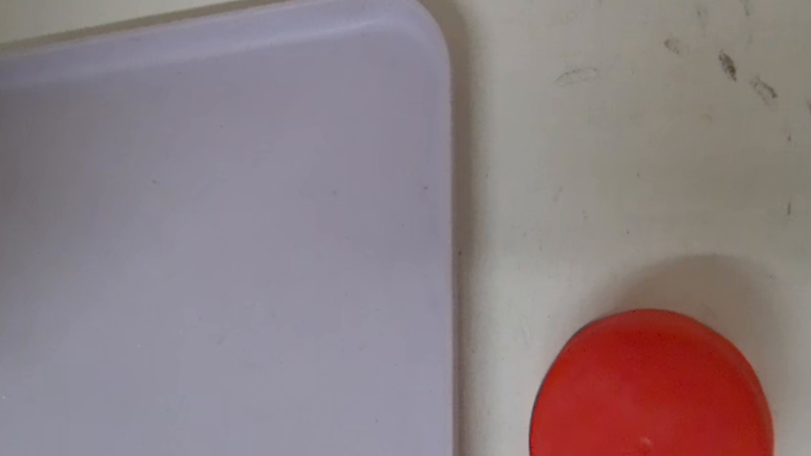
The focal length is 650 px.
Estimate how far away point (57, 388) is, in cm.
26.4
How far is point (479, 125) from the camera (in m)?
0.235
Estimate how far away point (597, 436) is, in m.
0.180
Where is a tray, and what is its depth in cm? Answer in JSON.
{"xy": [131, 377], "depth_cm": 25.5}
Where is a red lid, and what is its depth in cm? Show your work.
Position in the image: (650, 414)
Edges: (530, 444), (772, 444)
Apparent span = 772 − 530 = 242 px
Real span ≈ 6.4 cm
Distance from the camera = focal length × real span ÷ apparent span = 650 × 6.4 ÷ 242 = 17.2 cm
